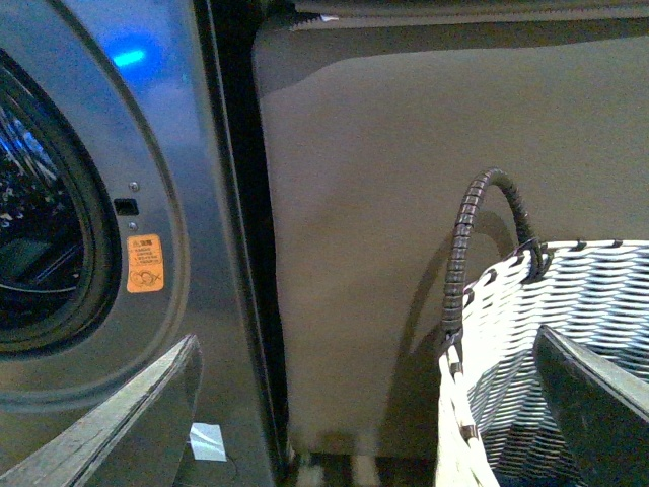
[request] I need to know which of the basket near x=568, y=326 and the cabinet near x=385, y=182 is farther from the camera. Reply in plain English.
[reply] It would be the basket.
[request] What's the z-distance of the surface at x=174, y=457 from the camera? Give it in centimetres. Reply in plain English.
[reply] 8.7 cm, roughly.
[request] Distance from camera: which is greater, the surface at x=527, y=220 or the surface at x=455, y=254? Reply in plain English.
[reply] The surface at x=527, y=220 is the farther one.
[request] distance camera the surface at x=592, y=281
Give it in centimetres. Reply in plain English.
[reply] Around 35.8 cm.
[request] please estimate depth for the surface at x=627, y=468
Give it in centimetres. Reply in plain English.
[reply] The camera is 7.3 cm from the surface at x=627, y=468.
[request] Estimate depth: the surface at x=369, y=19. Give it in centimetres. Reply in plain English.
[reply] Roughly 27.1 cm.
